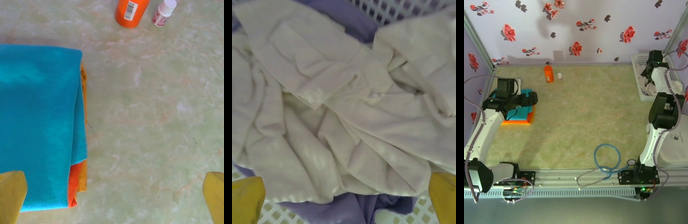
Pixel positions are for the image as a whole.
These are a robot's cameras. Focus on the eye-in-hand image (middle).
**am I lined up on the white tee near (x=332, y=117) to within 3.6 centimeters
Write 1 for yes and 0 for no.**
1

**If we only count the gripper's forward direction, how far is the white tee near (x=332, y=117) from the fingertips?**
4 inches.

